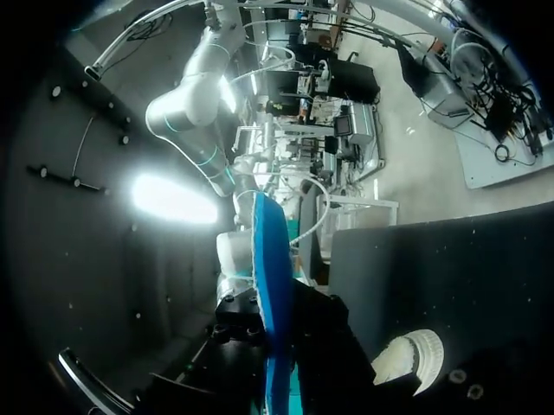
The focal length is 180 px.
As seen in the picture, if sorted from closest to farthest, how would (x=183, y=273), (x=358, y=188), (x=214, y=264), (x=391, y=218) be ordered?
1. (x=391, y=218)
2. (x=358, y=188)
3. (x=183, y=273)
4. (x=214, y=264)

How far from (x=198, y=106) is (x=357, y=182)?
2.184 metres

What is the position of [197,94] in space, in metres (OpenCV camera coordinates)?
(-0.186, -0.264, 0.316)

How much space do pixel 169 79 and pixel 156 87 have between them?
0.307 metres

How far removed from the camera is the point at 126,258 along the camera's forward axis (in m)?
1.679

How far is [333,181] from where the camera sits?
3.007 meters

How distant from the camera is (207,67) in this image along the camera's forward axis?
0.313 meters

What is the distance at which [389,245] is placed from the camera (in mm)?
278

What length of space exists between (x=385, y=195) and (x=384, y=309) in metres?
1.490

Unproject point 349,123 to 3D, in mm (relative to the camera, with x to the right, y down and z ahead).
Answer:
(665, -871, 1550)

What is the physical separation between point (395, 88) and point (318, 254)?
1587mm

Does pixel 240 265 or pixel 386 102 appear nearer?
pixel 240 265

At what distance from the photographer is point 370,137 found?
1.532 meters

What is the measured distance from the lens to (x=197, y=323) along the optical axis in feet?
10.254

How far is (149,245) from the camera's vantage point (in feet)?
6.915

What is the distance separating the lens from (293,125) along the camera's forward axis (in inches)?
70.09
